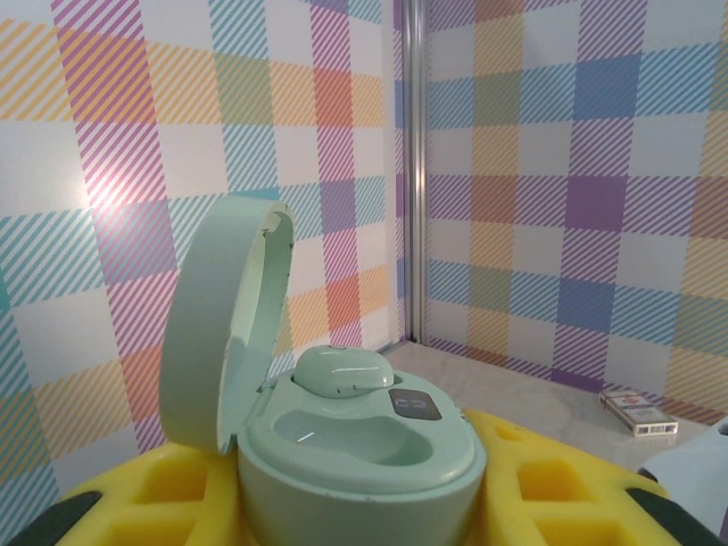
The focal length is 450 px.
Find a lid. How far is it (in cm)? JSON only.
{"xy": [222, 330], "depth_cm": 5.4}
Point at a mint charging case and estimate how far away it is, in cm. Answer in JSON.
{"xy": [342, 456], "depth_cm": 6.0}
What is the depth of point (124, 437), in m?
0.537
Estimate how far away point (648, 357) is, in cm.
72.4
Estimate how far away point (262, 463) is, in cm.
6.0
